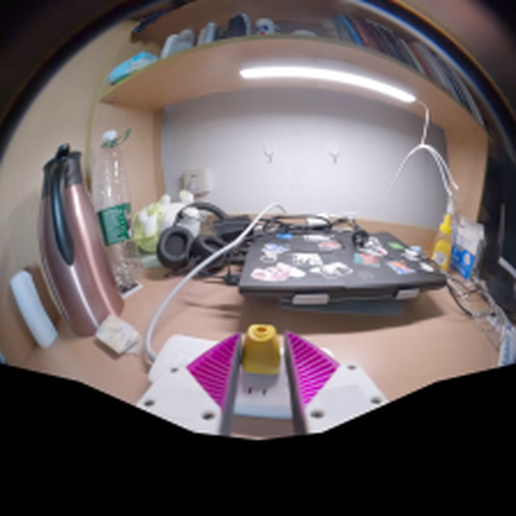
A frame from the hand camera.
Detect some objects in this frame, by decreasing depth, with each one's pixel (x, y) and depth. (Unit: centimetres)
white plush toy: [153, 219], 42.0 cm
black headphones: [176, 245], 40.3 cm
clear plastic bottle: [111, 201], 28.5 cm
black laptop with stickers: [309, 268], 28.4 cm

